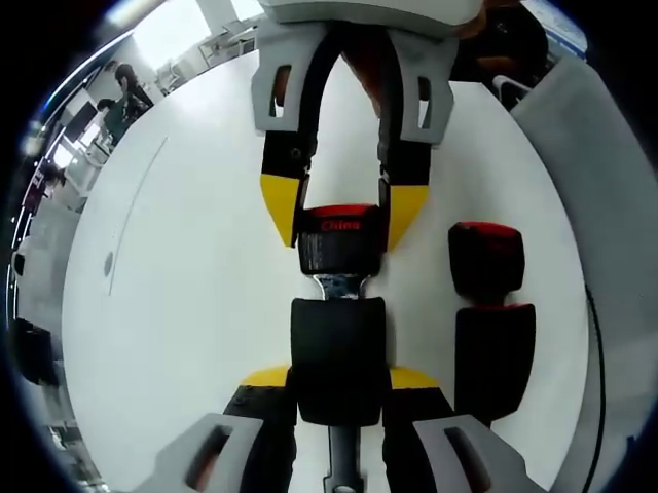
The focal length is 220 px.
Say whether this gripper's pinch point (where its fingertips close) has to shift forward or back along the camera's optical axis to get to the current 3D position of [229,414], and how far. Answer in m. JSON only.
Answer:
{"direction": "back", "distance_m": 0.060}

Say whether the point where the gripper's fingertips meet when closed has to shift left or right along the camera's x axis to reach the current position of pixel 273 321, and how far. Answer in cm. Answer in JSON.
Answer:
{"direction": "left", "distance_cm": 4.9}

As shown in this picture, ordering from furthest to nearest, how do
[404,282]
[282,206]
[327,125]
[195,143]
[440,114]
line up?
[195,143] → [327,125] → [404,282] → [282,206] → [440,114]

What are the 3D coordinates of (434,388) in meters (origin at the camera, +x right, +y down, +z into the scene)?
(0.039, 0.053, 0.072)

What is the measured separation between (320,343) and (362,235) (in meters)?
0.06

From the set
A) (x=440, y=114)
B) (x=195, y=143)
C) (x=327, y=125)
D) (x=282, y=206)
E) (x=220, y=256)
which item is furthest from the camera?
(x=195, y=143)

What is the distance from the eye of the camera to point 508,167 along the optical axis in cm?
15.7

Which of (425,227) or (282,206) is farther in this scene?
(425,227)

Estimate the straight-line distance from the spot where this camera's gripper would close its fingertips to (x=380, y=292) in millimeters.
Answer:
52

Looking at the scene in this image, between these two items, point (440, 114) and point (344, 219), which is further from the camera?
point (344, 219)

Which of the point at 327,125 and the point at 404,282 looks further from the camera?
the point at 327,125

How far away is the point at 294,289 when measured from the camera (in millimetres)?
149

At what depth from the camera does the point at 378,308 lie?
0.350 feet

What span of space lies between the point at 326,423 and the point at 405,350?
0.222 ft

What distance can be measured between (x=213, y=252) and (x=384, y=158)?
15.4cm

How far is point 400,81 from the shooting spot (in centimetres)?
6.9

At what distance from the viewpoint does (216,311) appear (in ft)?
0.50

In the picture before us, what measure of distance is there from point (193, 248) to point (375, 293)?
0.17m

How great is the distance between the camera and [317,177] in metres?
0.17

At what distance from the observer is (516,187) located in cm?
15.0

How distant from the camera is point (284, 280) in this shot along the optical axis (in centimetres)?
15.1

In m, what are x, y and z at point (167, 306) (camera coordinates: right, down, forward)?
(-0.166, 0.044, 0.159)

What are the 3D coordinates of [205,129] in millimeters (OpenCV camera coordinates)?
(-198, -195, 234)

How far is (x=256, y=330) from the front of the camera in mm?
143

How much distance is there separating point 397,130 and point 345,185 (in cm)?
8.5

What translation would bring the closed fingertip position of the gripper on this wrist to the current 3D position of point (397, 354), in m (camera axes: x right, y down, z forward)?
(0.034, 0.002, 0.012)

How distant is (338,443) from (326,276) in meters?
0.10
